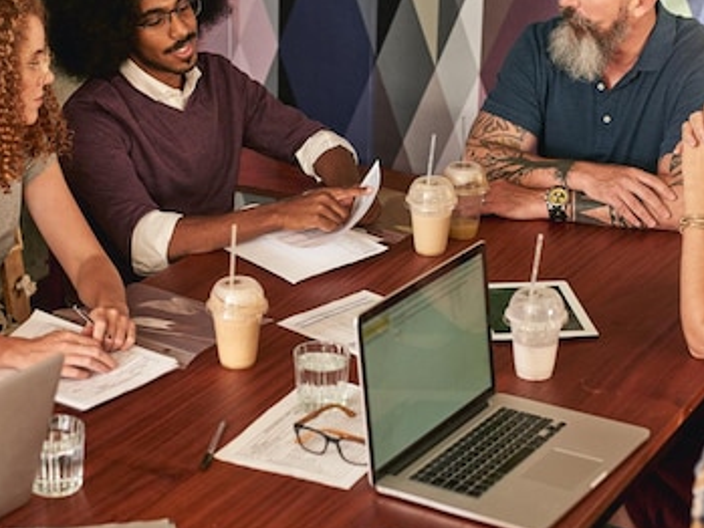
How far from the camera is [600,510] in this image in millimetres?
1938

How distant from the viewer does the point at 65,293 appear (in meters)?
3.19

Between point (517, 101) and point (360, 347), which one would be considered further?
point (517, 101)

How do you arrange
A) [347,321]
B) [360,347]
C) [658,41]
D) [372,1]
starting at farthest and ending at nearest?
1. [372,1]
2. [658,41]
3. [347,321]
4. [360,347]

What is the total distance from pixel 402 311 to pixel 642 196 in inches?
45.4

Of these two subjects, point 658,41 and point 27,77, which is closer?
point 27,77

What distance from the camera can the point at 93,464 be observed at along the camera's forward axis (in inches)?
77.5

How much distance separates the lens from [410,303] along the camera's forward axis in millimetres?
1960

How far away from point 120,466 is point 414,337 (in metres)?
0.42

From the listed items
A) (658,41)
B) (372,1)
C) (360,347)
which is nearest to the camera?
(360,347)

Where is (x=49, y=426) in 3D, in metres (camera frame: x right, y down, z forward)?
(-0.37, 0.20, 1.82)

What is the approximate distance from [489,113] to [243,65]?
130cm

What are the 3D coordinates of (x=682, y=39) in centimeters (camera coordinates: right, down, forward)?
(69, -47, 324)

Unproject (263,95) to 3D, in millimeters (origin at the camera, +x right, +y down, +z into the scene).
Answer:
(-198, -375, 3378)

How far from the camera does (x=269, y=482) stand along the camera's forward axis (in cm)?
194

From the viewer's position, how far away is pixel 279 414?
83.7 inches

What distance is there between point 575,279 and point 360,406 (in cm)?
70

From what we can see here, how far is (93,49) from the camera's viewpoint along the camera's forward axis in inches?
124

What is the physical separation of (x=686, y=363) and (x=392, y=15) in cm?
202

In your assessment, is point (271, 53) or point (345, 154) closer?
point (345, 154)

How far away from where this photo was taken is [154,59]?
312 centimetres

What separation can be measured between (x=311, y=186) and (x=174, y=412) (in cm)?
128

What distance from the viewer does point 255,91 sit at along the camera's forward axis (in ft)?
11.0
